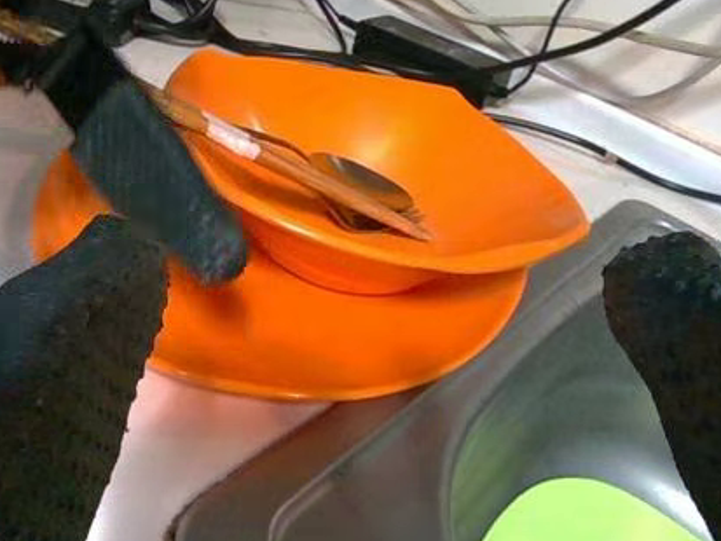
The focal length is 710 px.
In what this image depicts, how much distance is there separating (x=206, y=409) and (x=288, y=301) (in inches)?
2.47

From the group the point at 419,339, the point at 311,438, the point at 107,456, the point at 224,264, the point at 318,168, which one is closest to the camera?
the point at 107,456

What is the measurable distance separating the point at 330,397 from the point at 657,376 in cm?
17.1

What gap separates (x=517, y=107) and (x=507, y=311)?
0.320m

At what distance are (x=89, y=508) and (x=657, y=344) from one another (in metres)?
0.071

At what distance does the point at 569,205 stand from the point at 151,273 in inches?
9.72

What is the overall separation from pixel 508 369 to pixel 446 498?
0.081 meters

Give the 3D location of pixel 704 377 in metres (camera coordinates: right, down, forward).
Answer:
(0.040, 0.012, 0.083)

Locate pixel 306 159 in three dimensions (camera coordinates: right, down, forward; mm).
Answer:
(-26, -54, 334)

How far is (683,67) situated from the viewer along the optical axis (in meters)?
0.510

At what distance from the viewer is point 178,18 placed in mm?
553

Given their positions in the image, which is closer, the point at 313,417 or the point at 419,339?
the point at 313,417

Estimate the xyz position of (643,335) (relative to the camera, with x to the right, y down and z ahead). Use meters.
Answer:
(0.038, 0.009, 0.095)

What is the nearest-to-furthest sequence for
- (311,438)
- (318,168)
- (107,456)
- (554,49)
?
1. (107,456)
2. (311,438)
3. (318,168)
4. (554,49)

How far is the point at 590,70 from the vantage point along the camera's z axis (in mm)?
556

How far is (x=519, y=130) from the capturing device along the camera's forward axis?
0.555m

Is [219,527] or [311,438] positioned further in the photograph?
[311,438]

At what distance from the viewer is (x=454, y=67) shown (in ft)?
1.851

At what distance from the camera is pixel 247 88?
0.354m

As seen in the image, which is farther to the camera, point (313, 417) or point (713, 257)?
point (313, 417)

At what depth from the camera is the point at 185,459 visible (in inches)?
9.16

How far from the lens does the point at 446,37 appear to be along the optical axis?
2.000 ft

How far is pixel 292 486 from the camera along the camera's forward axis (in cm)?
23.0
